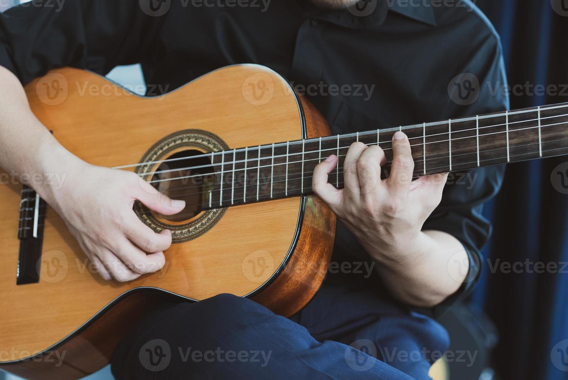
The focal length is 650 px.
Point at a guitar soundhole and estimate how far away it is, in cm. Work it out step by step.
Position in the image: (185, 181)
Edge pixels: (181, 221), (189, 149)
Size in pixels = √((189 − 181)² + (221 − 149)²) = 72 px
Physical size ≈ 8.8 cm
Depth = focal length × physical size ÷ size in pixels = 650 × 8.8 ÷ 72 = 79.4 cm
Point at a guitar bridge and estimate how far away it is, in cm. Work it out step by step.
Position in the image: (30, 237)
Edge pixels: (27, 283), (31, 189)
Size in pixels = √((31 − 27)² + (283 − 189)²) = 94 px
Physical size ≈ 11.6 cm
Depth = focal length × physical size ÷ size in pixels = 650 × 11.6 ÷ 94 = 80.2 cm
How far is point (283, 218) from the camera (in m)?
0.71
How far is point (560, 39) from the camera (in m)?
1.01
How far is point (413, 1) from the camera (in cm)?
83.5
